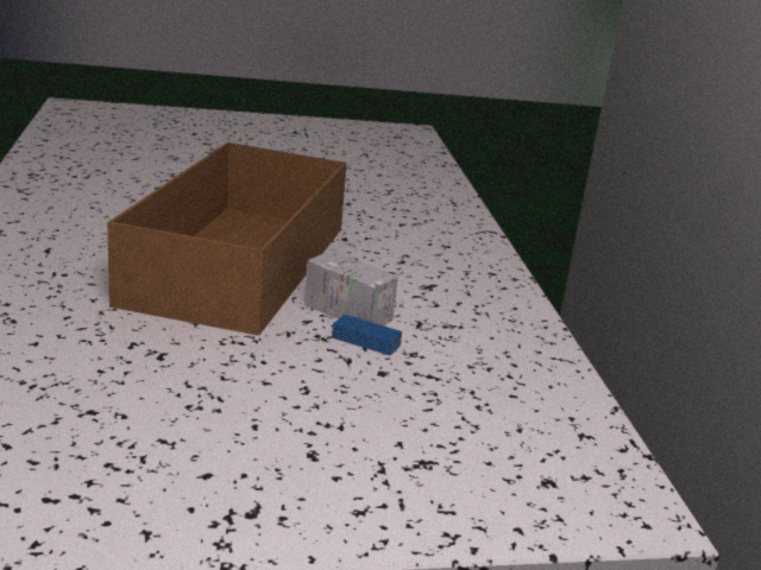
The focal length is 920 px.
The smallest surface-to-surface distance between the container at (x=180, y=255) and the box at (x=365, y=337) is 6 centimeters.
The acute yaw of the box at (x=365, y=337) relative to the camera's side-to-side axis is 25 deg.
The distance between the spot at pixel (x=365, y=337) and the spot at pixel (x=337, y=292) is 6 centimeters.
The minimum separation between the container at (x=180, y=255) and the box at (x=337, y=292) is 2 centimeters.
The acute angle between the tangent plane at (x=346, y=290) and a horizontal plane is 90 deg.
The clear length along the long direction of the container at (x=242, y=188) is 27 centimeters.
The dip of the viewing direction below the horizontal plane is 25 deg.
